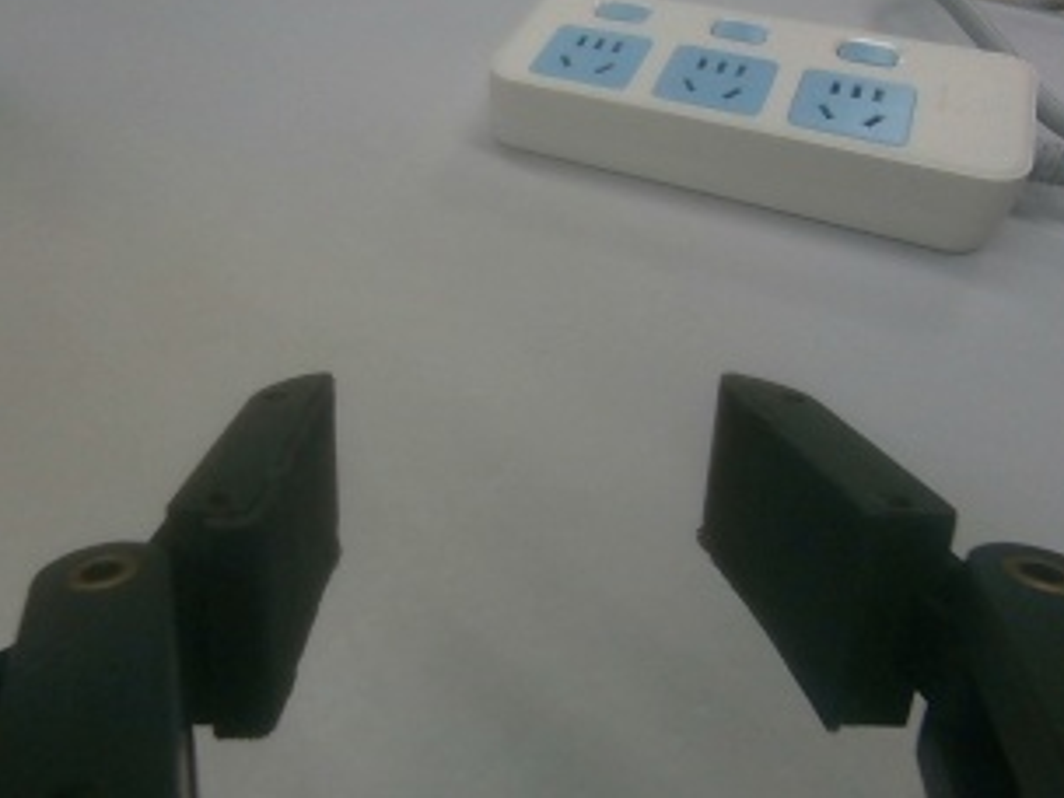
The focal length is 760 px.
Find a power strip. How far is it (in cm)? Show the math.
Position in the image: (768, 106)
Edges: (490, 71), (1032, 161)
Apparent size = √((1032 - 490)² + (161 - 71)²) = 549 px
Physical size ≈ 16.2 cm
Depth = focal length × physical size / apparent size = 760 × 16.2 / 549 = 22.4 cm
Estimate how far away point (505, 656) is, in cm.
16.7
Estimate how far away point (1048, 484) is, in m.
0.184
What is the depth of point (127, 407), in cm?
21.6
